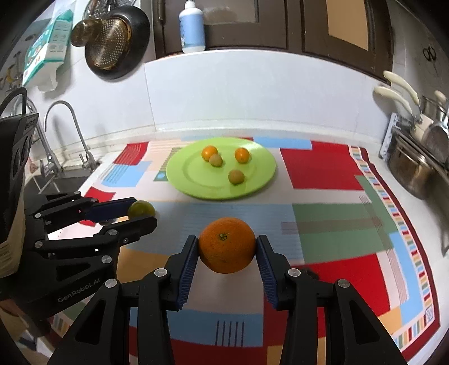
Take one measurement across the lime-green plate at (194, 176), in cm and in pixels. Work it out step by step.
True size ≈ 21.2 cm
Opposite edges: (166, 168), (275, 168)
Size in the image = 275 − 166 = 109 px
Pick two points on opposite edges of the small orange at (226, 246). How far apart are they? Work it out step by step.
True size ≈ 3.9 cm
Opposite edges: (224, 217), (229, 273)
Size in the image = √((229 − 224)² + (273 − 217)²) = 56 px
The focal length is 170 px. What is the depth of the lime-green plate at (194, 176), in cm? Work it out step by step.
Depth = focal length × true size / size in the image = 170 × 21.2 / 109 = 33.1 cm
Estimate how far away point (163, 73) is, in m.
0.334
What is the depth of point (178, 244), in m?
0.224
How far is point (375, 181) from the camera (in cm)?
30.7
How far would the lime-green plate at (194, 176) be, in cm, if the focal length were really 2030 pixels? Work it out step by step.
Depth = focal length × true size / size in the image = 2030 × 21.2 / 109 = 394.8 cm
